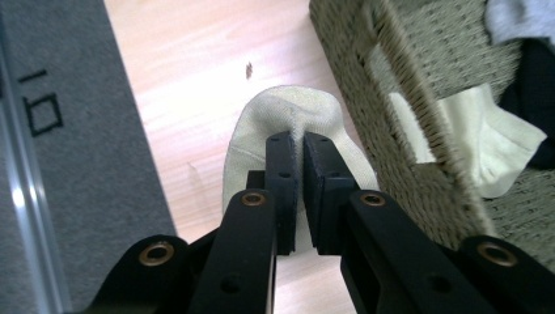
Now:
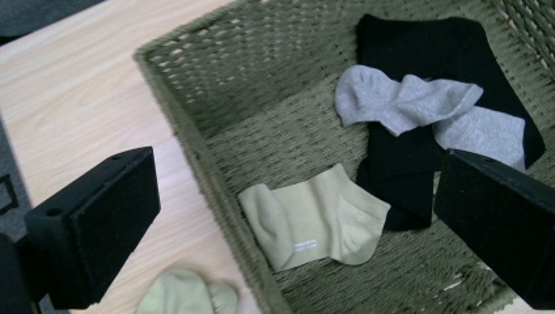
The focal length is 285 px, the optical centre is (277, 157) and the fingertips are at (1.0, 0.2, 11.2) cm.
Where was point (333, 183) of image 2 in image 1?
[479, 103]
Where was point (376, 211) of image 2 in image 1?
[527, 140]
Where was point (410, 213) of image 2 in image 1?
out of view
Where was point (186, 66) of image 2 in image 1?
out of view
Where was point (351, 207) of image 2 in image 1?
[494, 133]
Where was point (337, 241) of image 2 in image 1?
[477, 166]
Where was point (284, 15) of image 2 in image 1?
out of view
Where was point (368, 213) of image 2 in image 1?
[515, 142]
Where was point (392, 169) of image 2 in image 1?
[550, 97]
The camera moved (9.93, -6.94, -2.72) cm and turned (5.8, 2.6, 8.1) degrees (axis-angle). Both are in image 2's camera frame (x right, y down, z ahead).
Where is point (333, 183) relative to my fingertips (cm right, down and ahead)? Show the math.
Same point in image 1: (479, 103)
Lens distortion: small
Corrected for the turn = (479, 103) rotated by (-5.8, -2.6, -8.1) degrees = (450, 108)
Parallax in x = 450 - 333 = 117 px
Pixels from centre = 450 - 277 = 173 px
Depth = (focal length · move right - pixels from centre · move ahead) / parallax = (285 · 9.93 - 173 · (-2.72)) / 117 = (2830.05 - (-470.56)) / 117 = 3300.61 / 117 = 28.2 cm
Right of the camera = (x - centre x) · depth / focal length = (333 - 277) · 28.2 / 285 = 5.5 cm
Down from the camera = (y - centre y) · depth / focal length = (183 - 157) · 28.2 / 285 = 2.6 cm
From the fingertips = (right, down, depth) - fingertips = (5.5, 2.6, 28.2) - (1.0, 0.2, 11.2) = (4.5, 2.4, 17.0) cm
Would closing now pinch that exact spot? no
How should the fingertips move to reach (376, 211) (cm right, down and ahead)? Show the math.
Same point in image 1: (527, 140)
Lens distortion: small
Corrected for the turn = (527, 140) rotated by (-5.8, -2.6, -8.1) degrees = (501, 136)
Parallax in x = 501 - 376 = 125 px
Pixels from centre = 501 - 277 = 224 px
Depth = (focal length · move right - pixels from centre · move ahead) / parallax = (285 · 9.93 - 224 · (-2.72)) / 125 = (2830.05 - (-609.28)) / 125 = 3439.33 / 125 = 27.5 cm
Right of the camera = (x - centre x) · depth / focal length = (376 - 277) · 27.5 / 285 = 9.6 cm
Down from the camera = (y - centre y) · depth / focal length = (211 - 157) · 27.5 / 285 = 5.2 cm
From the fingertips = (right, down, depth) - fingertips = (9.6, 5.2, 27.5) - (1.0, 0.2, 11.2) = (8.6, 5.0, 16.3) cm
Would closing now pinch that exact spot? no
